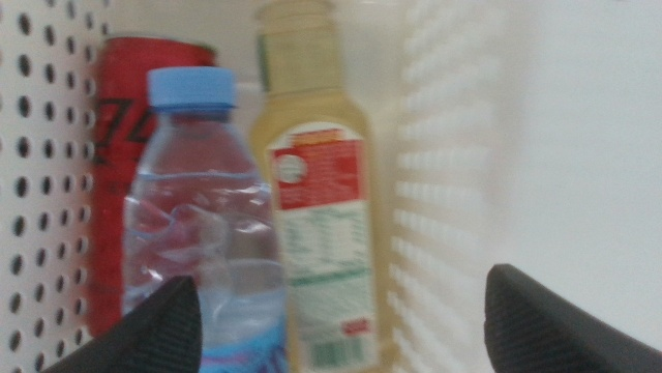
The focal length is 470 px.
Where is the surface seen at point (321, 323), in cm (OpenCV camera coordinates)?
(-0.5, 6.5, 22.0)

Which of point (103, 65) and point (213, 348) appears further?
point (103, 65)

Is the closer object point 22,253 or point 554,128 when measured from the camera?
point 22,253

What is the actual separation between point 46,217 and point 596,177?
0.295 m

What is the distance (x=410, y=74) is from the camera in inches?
11.19

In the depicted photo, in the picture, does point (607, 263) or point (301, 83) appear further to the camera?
point (607, 263)

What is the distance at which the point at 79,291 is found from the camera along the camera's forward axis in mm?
213

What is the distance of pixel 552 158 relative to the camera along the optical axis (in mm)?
287

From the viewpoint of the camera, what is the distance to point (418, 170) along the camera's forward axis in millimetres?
284

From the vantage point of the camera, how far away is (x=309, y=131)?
21.1cm

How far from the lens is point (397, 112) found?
284mm

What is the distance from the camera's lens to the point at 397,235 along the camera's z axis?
0.283 meters

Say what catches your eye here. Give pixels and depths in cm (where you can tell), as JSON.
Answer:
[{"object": "soda can", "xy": [119, 123], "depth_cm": 22.0}, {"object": "tea bottle", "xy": [316, 207], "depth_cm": 21.3}, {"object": "water bottle", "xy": [202, 239]}]

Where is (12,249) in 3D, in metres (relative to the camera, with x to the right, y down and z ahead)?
(-0.115, 0.023, 0.171)

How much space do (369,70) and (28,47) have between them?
0.175 metres

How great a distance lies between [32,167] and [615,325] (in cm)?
32.2

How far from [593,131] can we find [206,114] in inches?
9.27

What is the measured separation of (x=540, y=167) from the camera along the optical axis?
0.287 metres
